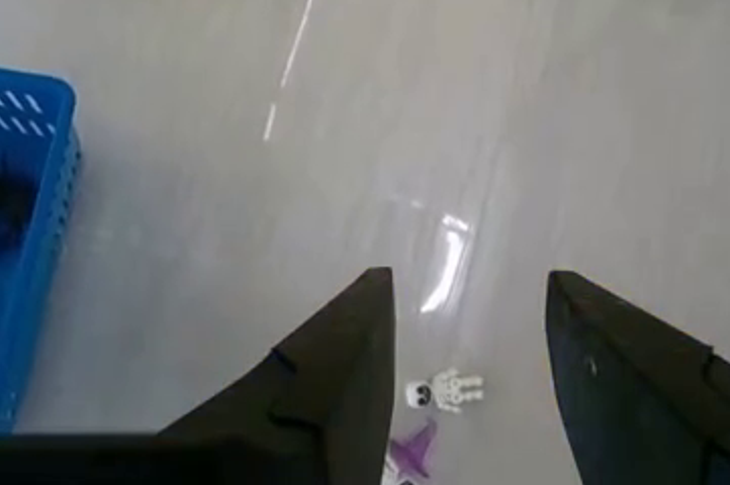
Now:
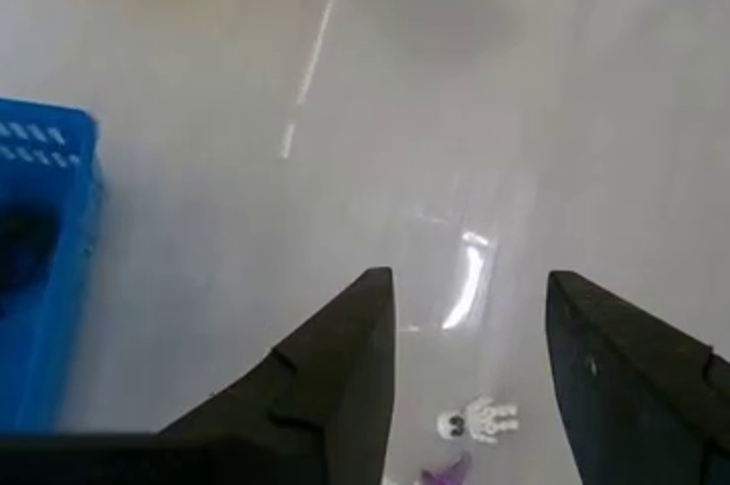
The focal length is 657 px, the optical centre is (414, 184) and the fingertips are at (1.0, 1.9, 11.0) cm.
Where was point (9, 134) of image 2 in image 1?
out of view
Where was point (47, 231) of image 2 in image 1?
[22, 199]
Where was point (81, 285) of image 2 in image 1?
[55, 255]
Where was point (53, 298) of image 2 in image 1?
[27, 266]
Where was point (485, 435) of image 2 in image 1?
[451, 405]
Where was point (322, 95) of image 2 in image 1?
[305, 74]
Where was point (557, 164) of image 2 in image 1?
[536, 151]
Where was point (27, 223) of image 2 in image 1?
[2, 190]
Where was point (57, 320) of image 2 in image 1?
[30, 289]
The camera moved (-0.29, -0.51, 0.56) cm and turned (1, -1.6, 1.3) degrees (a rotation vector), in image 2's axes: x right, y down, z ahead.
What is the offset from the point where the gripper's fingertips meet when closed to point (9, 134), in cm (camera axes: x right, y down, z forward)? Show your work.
Same point in image 1: out of view, so can't triangulate
Estimated depth: about 25.2 cm
Right of the camera: about -15.7 cm
Down from the camera: about -1.9 cm
From the fingertips = (right, down, depth) - fingertips = (-15.7, -1.9, 25.2) - (1.0, 1.9, 11.0) = (-16.7, -3.8, 14.2) cm
Would closing now pinch that exact spot? no
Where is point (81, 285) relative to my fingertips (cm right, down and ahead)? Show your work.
Same point in image 1: (55, 255)
Lens distortion: small, but the shift is too small to rely on once the turn is undone
Estimated depth: about 26.6 cm
Right of the camera: about -13.6 cm
Down from the camera: about 4.2 cm
From the fingertips = (right, down, depth) - fingertips = (-13.6, 4.2, 26.6) - (1.0, 1.9, 11.0) = (-14.6, 2.3, 15.6) cm
Would closing now pinch that exact spot? no
